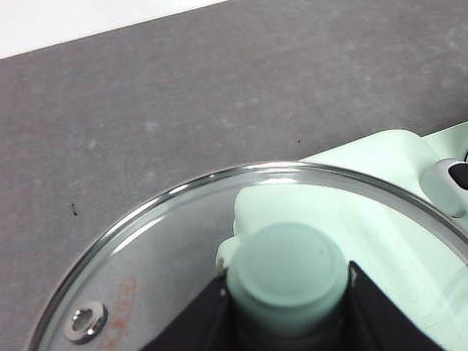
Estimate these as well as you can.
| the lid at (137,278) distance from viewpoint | 15 cm. |
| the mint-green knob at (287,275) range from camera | 10 cm. |
